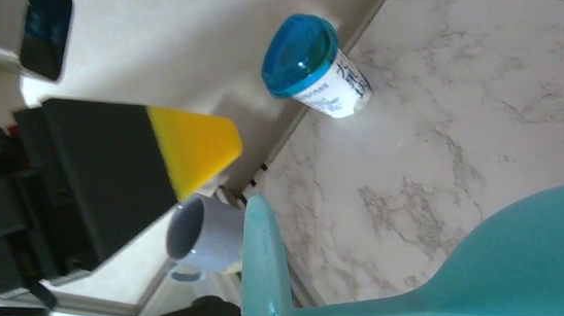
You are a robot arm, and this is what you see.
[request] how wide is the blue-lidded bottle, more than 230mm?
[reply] No
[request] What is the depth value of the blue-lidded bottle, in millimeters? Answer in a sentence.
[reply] From where the picture was taken, the blue-lidded bottle is about 423mm away.
